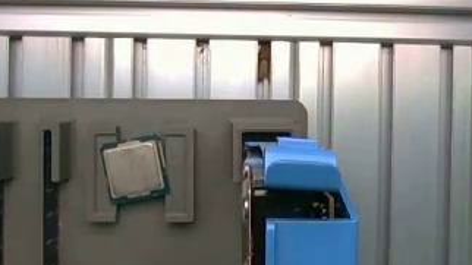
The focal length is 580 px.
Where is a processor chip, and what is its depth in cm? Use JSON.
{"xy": [134, 163], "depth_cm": 35.2}
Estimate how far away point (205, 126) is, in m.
0.365
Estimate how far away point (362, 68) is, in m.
0.378
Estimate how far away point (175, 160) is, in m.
0.357
